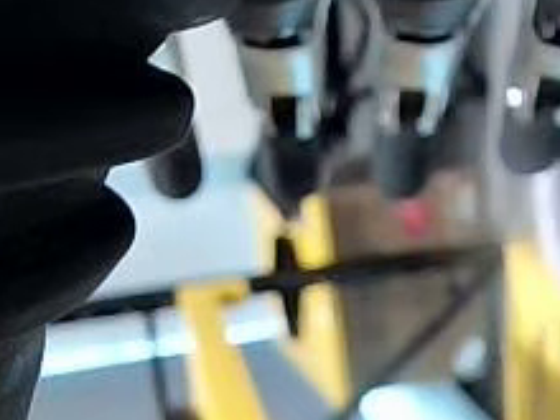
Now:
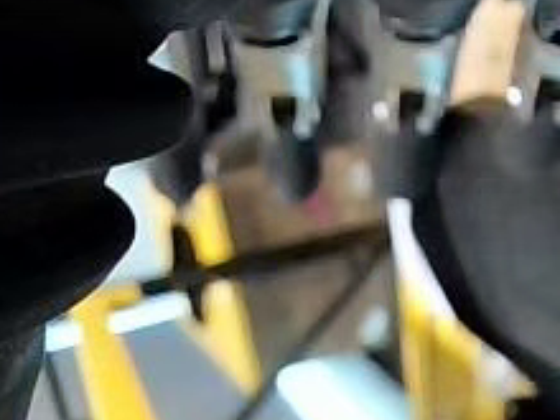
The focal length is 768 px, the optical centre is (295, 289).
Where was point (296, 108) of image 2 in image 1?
on the gripper
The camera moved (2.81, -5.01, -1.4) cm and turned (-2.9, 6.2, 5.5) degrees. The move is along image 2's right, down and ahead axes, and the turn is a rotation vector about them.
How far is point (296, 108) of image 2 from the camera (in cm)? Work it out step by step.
Match in image 1: it moves with the camera, so can't triangulate
Estimated depth: about 16.6 cm
